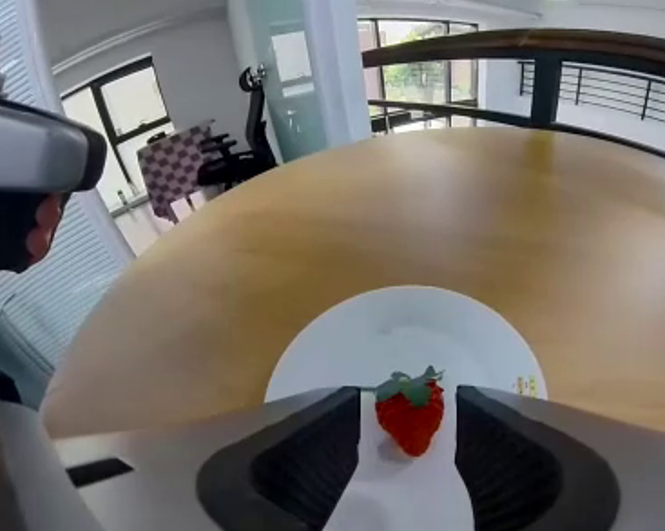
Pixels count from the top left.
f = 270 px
Q1. Which one is closer to the lens, pixel <446, 89> or the red strawberry at pixel <410, 415>, in this image? Answer in a sentence.
A1. The closer one is the red strawberry at pixel <410, 415>.

Q2. I'm checking: pixel <343, 209> further than 0.4 meters from the camera? (Y/N)
A2. N

Q3. Range to pixel <379, 120>? I need it in m. Answer in a sentence.
A3. I'd say 4.52 meters.

Q4. Where along the depth axis is pixel <176, 203>, counting from the camera? I need it in m. Answer in a sentence.
A4. The depth is 2.49 meters.

Q5. Pixel <589, 140> closer than pixel <383, 75>? (Y/N)
A5. Y

Q6. Give me the range from the camera to pixel <626, 174>. I need it in m. Answer in a sentence.
A6. Its depth is about 0.24 meters.

Q7. how far between the red strawberry at pixel <410, 415> and pixel <176, 203>
I need it in m. Answer in a sentence.
A7. I'd say 2.88 meters.

